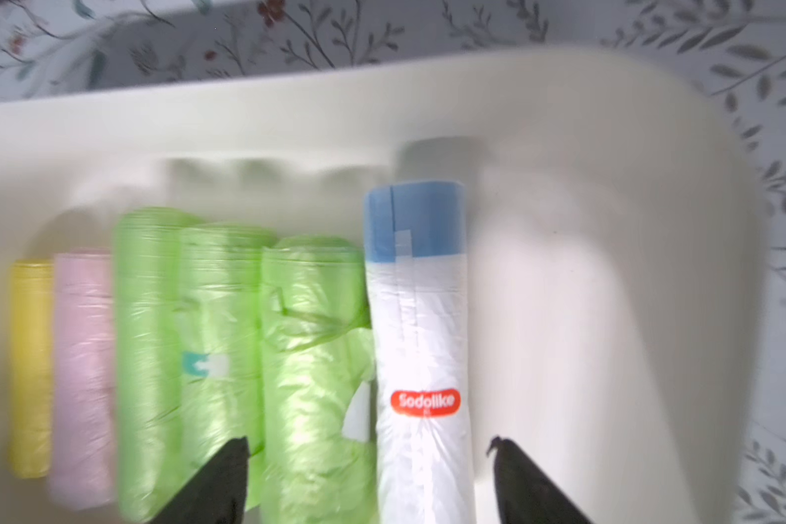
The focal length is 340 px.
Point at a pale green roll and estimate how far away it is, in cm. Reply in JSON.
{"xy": [221, 250], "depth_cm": 15.7}
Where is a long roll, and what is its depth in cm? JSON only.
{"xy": [320, 511], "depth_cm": 14.6}
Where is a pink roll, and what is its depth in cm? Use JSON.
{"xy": [81, 482], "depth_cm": 19.2}
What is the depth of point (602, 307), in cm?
15.1
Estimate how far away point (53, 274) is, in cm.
20.6
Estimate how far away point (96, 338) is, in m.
0.19
